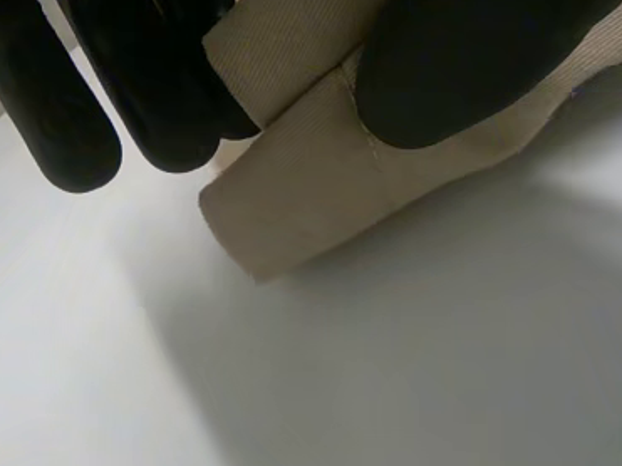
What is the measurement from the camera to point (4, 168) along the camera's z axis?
403 millimetres

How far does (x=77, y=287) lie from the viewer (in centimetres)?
22.9

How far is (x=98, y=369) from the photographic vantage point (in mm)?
187

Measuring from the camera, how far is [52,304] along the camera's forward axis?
23.0cm

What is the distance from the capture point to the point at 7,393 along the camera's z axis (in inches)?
8.11

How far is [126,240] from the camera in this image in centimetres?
23.2

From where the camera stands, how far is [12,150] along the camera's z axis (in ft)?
1.394

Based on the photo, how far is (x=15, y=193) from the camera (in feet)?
1.147

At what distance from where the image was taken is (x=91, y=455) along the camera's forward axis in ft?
0.535
